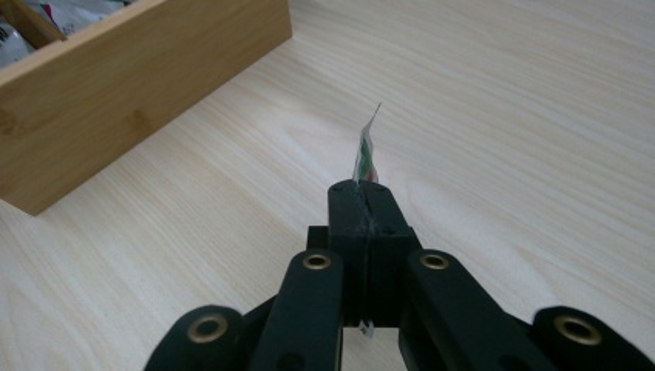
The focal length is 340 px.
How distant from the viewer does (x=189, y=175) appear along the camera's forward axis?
0.712 feet

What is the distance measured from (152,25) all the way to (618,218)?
29.1 cm

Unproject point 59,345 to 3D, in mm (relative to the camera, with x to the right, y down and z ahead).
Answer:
(-132, 79, 164)

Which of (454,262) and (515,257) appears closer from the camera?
(454,262)

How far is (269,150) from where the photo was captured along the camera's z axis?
22.5 centimetres

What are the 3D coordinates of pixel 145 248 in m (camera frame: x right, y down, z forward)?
(-0.103, 0.036, 0.191)

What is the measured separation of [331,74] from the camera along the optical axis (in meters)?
0.263

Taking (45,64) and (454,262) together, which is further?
(45,64)

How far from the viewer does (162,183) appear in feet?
0.703

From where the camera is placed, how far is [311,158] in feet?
0.721

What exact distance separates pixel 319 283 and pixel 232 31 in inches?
9.05

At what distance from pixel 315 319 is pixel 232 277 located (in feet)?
0.447

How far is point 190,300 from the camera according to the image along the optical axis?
0.174m

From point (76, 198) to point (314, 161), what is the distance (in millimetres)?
152

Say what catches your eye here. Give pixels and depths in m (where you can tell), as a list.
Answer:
- box (115,85): 0.199 m
- tea bag (366,150)

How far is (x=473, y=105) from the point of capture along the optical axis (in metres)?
0.239

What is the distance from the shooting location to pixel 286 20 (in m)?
0.276

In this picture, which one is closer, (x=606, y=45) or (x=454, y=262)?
(x=454, y=262)
